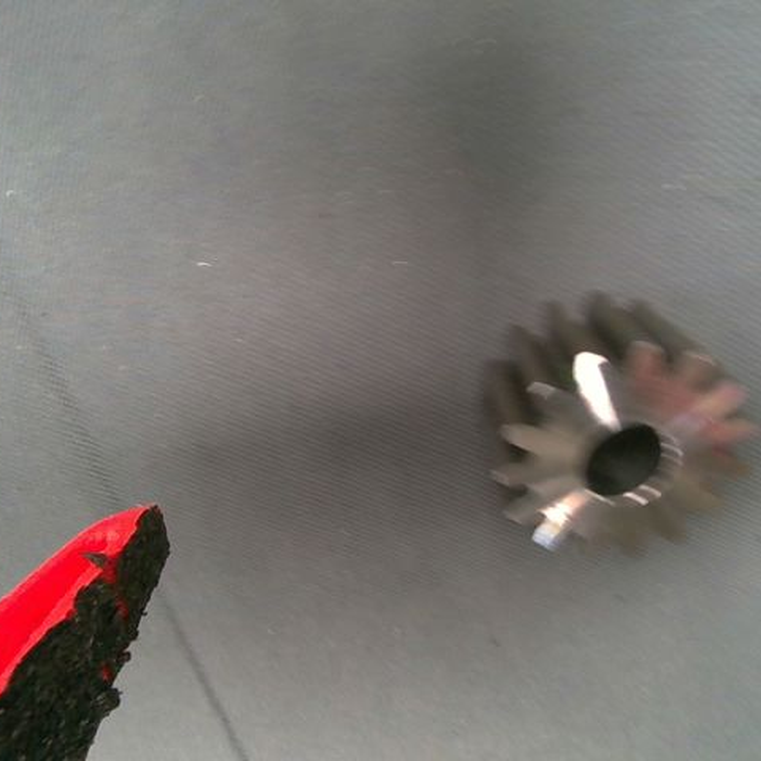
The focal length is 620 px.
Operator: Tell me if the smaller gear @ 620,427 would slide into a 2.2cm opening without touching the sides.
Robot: No
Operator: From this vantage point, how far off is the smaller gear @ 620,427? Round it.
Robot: 10cm
